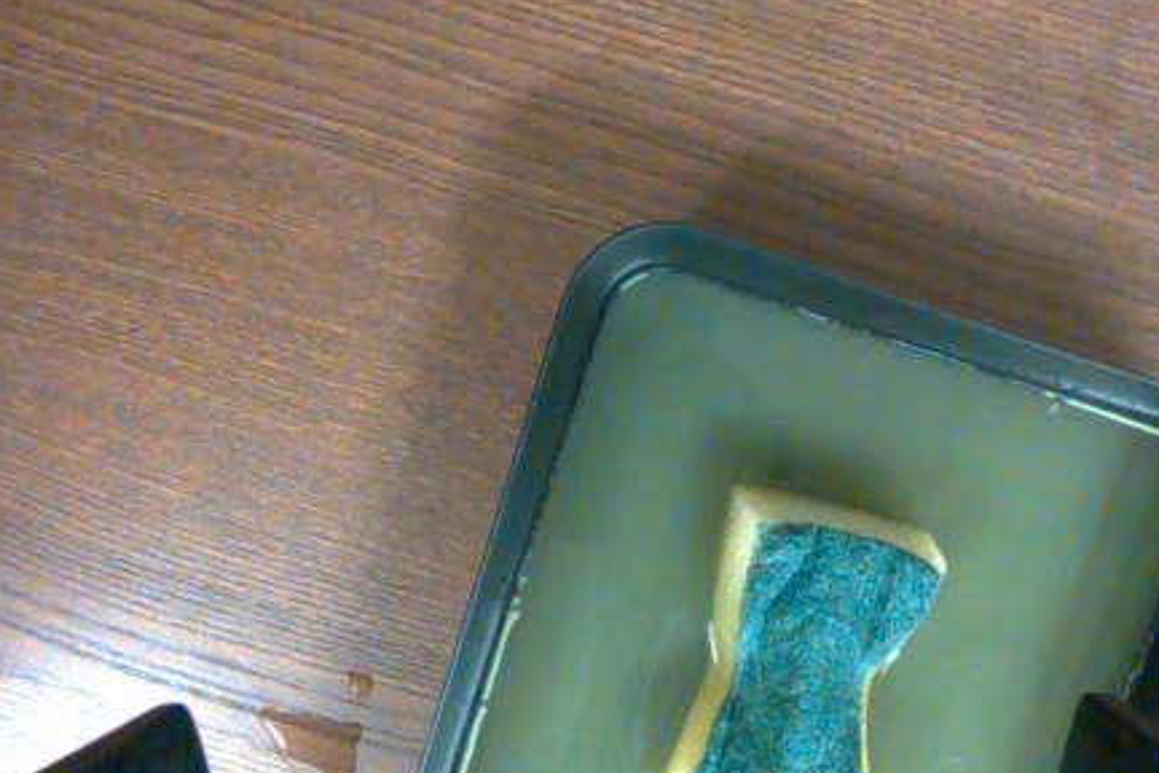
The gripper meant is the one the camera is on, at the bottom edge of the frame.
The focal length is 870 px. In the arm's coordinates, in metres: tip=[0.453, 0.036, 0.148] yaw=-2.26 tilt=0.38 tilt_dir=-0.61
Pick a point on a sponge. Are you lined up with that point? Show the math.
Sponge: pixel (833, 573)
Spot straight below the gripper: (655, 517)
Error right in the picture ≈ 0.045 m
Error up in the picture ≈ -0.009 m
Picture right, in the arm's axes = (cos(yaw), sin(yaw)) = (cos(-2.26), sin(-2.26)) = (-0.636, -0.772)
Picture up, in the arm's axes = (-sin(yaw), cos(yaw)) = (0.772, -0.636)
Move = error right × picture right + error up × picture up = 0.045 × (-0.636, -0.772) + (-0.009) × (0.772, -0.636) = (-0.036, -0.029) m
Goal = tip + move = (0.453, 0.036) + (-0.036, -0.029) = (0.417, 0.007) m
Distance to move = √((-0.036)² + (-0.029)²) = 0.046 m
Lined up (within 0.02 m)? 0.046 ≥ 0.02, so no
